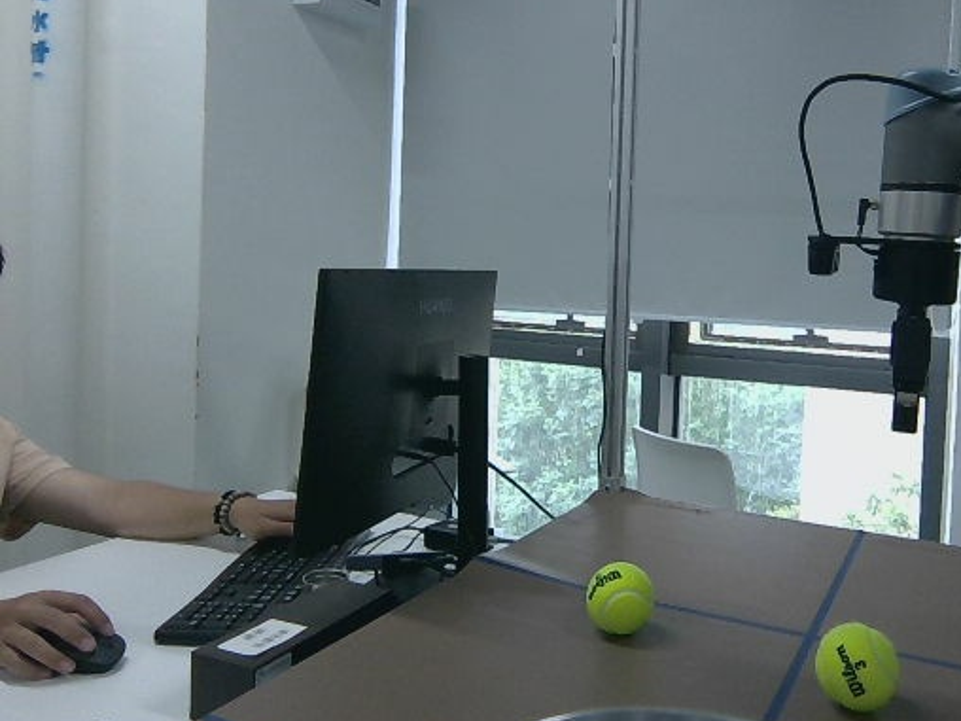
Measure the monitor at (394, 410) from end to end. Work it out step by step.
Physical span ≈ 31.1 cm
Endpoints: (391, 513), (400, 269)
Span in pixels = √((400 − 391)² + (513 − 269)²) = 244 px
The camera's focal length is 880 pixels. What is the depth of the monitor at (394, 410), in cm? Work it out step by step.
Distance = focal length × physical span ÷ span in pixels = 880 × 31.1 ÷ 244 = 112.2 cm
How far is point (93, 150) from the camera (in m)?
2.112
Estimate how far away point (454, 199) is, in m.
2.797
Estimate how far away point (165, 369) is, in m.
2.068
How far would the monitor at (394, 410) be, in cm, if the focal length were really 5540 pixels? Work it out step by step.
Distance = focal length × physical span ÷ span in pixels = 5540 × 31.1 ÷ 244 = 706.1 cm
